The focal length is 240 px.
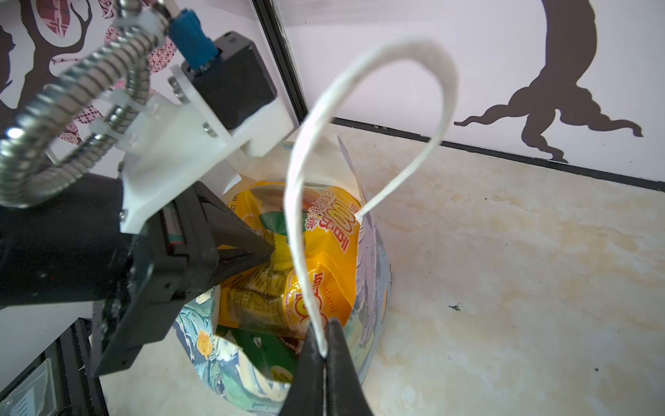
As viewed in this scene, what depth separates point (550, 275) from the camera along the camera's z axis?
32.8 centimetres

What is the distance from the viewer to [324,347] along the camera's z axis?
0.255 feet

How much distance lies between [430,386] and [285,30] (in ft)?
2.47

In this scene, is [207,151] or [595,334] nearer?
[207,151]

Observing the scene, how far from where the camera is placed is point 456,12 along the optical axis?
0.39m

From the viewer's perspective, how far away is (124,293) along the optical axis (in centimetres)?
10.4

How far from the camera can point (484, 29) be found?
38.2cm

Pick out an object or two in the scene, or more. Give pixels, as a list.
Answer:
- yellow mango packet [324,252]
- green packet [266,347]
- white cord handle [445,89]

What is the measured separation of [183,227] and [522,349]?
0.38 metres

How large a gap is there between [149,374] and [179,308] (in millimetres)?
405

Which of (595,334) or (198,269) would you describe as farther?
(595,334)

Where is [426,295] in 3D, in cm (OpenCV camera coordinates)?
(13.5, 11.8, 35.1)

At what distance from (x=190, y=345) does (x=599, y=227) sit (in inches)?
20.24

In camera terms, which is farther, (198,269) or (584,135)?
(584,135)

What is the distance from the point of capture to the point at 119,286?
0.356 feet

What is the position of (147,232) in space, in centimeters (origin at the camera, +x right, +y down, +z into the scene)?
(-8.0, 1.0, 9.9)

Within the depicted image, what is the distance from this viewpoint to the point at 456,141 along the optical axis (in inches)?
20.91

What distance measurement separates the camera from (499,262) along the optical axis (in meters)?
0.35
